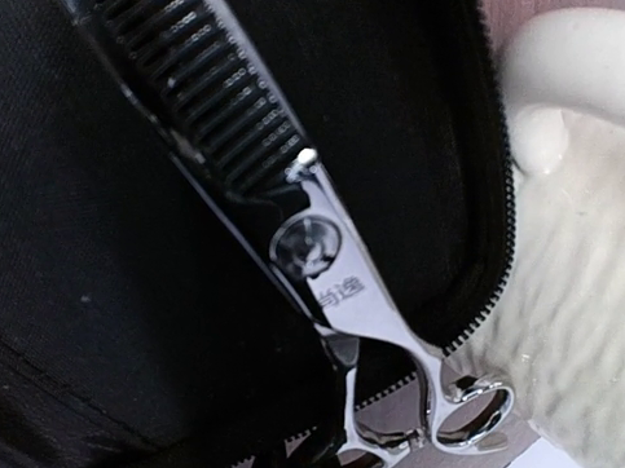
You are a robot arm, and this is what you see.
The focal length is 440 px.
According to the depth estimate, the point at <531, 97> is 63 mm from the camera.
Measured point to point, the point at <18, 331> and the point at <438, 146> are 79 mm apart.
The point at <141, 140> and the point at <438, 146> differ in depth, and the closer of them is the point at <141, 140>.
